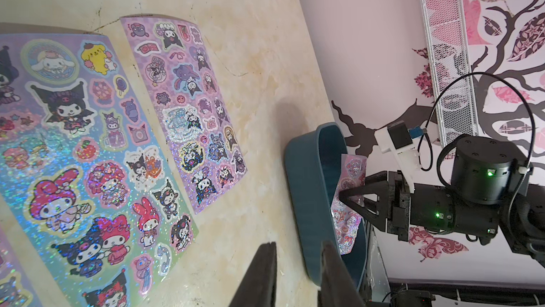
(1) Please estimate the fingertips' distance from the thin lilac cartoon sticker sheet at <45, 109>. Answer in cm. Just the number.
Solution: 16.2
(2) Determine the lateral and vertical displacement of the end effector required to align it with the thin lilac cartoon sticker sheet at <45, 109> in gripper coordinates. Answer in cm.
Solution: left by 14.5, then up by 3.1
